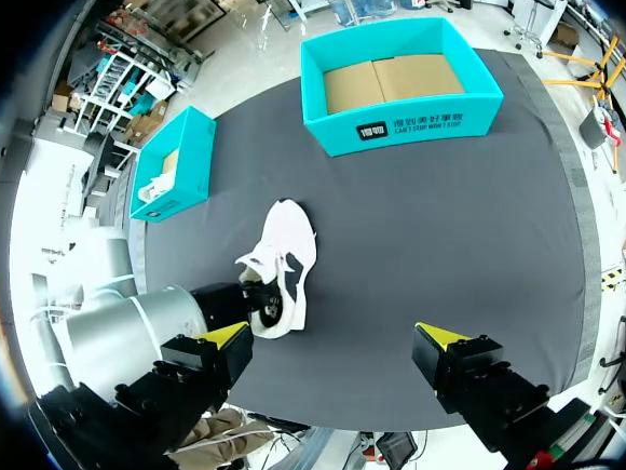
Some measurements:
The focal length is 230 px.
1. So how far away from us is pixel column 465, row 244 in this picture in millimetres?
363
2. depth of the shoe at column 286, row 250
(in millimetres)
444
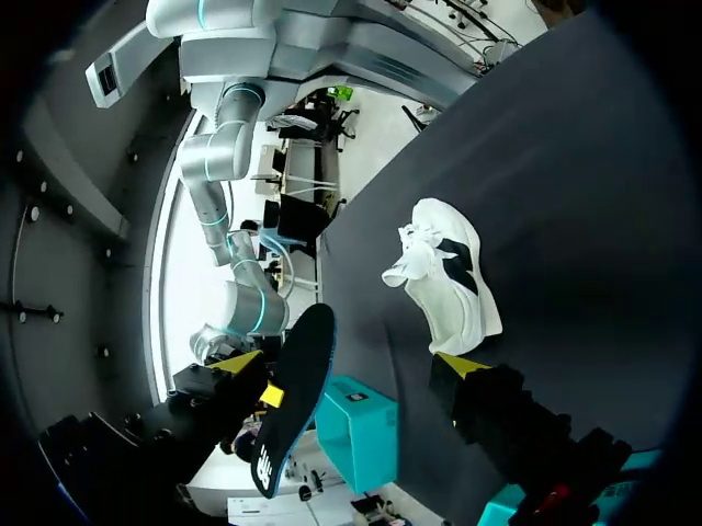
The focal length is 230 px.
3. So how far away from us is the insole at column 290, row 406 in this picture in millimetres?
204
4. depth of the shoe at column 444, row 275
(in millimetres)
312
